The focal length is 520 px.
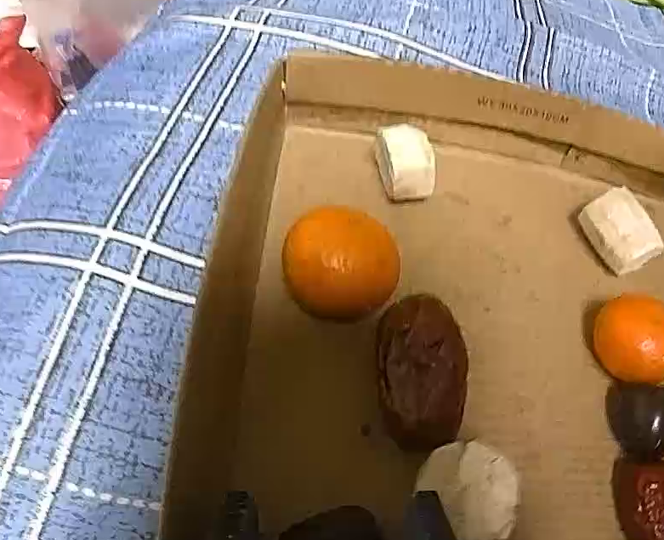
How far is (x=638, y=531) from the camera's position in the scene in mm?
127

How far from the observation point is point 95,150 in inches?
7.83

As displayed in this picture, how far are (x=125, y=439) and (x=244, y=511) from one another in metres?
0.061

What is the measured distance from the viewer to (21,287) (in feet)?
0.528

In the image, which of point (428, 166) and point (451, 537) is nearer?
point (451, 537)

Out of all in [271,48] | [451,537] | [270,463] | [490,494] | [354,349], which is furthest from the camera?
[271,48]

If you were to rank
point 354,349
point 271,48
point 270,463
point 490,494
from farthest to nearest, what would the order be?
point 271,48 > point 354,349 > point 270,463 > point 490,494

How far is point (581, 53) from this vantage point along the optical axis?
0.275m

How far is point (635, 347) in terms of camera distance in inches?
5.93

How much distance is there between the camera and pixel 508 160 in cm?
22.4

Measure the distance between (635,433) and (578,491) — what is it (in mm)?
27

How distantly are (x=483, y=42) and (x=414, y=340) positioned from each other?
204mm

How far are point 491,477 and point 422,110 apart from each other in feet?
0.486

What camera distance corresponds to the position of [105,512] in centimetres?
12.9

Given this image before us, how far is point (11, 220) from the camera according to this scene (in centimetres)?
18.0

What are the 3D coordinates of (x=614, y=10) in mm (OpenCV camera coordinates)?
(230, -230, 354)

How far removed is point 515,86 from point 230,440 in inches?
6.77

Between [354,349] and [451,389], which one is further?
[354,349]

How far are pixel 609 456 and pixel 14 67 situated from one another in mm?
662

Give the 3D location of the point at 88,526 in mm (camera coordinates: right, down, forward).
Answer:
(-71, 71, 125)

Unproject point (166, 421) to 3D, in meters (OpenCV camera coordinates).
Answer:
(-0.052, 0.045, 0.151)

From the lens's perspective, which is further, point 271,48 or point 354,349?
point 271,48

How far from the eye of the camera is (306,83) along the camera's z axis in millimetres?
202
